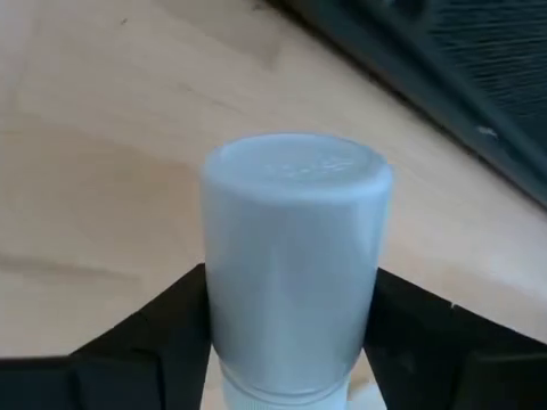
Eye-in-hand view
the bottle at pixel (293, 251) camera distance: 7.1 cm
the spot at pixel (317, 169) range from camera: 7.7 cm
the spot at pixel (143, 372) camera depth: 5.1 cm
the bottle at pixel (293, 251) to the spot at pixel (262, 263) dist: 0.7 cm
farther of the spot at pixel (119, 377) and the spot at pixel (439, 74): The spot at pixel (439, 74)
